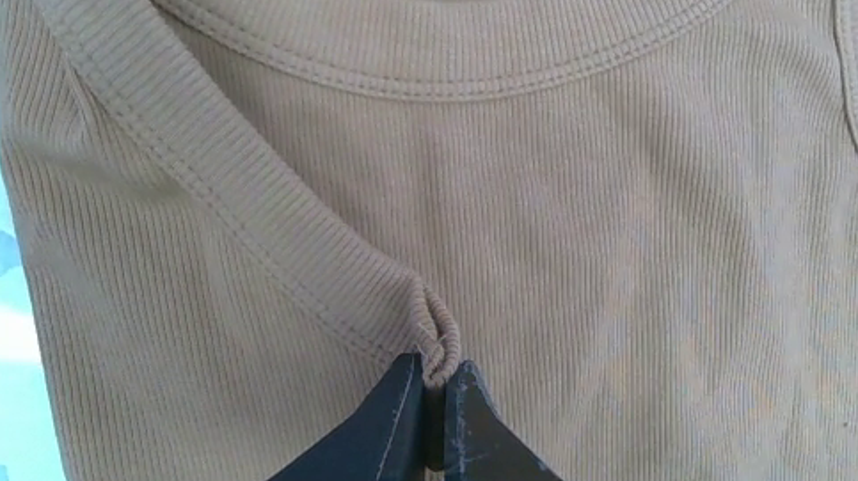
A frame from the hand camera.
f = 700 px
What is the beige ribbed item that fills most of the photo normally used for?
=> Wearing as clothing
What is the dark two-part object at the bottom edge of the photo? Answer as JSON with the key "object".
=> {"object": "gripper"}
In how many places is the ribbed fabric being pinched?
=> One place
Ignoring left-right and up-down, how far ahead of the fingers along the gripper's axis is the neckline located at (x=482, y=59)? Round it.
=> Roughly 3 inches.
